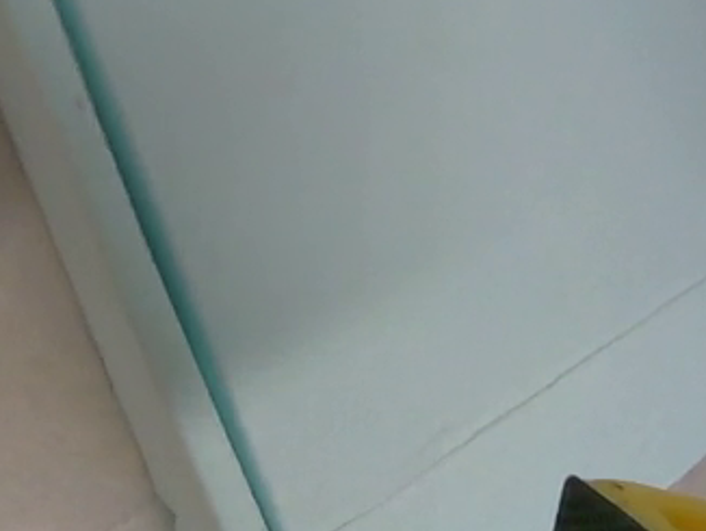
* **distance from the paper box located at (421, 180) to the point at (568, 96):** 3.5 cm.
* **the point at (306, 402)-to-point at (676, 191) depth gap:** 4.1 cm.
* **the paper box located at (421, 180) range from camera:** 13.2 cm.
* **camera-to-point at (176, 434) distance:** 11.8 cm.
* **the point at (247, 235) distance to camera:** 11.7 cm.
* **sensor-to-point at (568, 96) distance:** 14.8 cm.
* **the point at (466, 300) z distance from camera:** 13.9 cm.
